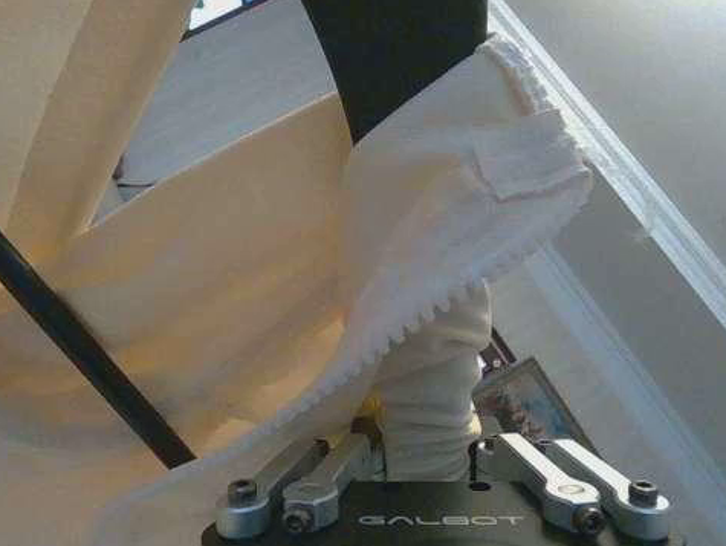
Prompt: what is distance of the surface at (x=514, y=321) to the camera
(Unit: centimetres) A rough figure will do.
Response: approx. 350 cm

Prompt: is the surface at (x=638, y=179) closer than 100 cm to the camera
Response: no

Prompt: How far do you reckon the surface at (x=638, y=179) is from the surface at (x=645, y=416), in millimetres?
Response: approx. 1469 mm

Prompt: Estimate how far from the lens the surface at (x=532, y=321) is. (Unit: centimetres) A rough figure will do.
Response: approx. 350 cm

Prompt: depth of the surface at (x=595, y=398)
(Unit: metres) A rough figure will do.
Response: approx. 3.34 m

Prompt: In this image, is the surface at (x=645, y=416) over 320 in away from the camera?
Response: no

